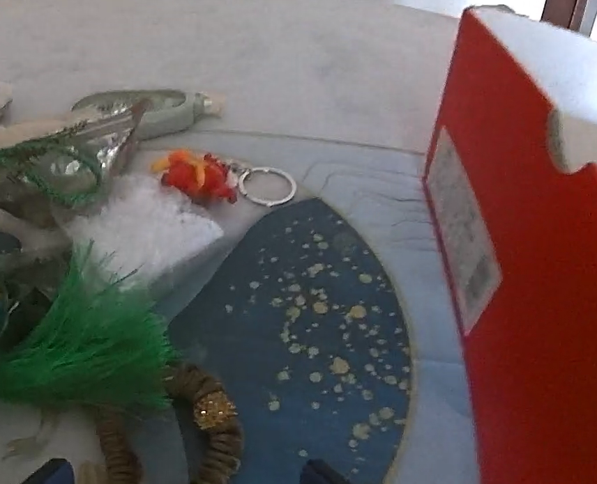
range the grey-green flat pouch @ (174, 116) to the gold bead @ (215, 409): 18.2 centimetres
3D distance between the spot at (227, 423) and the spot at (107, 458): 4.4 centimetres
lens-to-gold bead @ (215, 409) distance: 16.9 centimetres
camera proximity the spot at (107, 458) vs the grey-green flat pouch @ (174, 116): the spot at (107, 458)
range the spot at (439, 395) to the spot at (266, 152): 16.3 centimetres
